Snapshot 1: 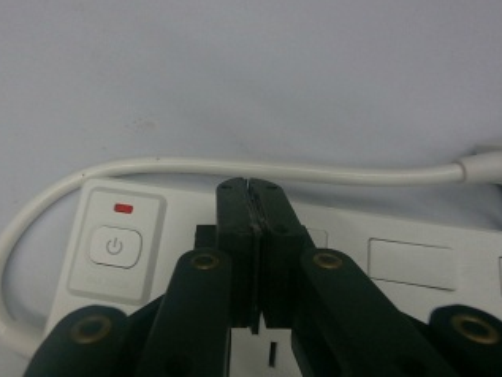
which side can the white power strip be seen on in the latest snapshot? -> right
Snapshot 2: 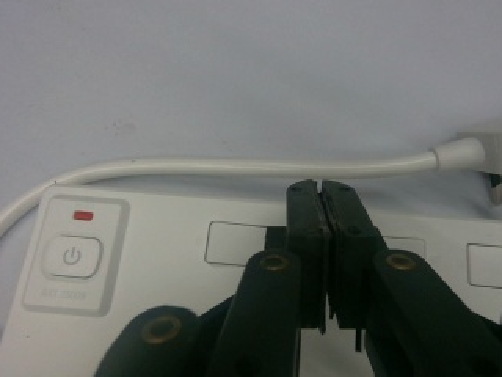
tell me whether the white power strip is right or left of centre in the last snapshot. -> left
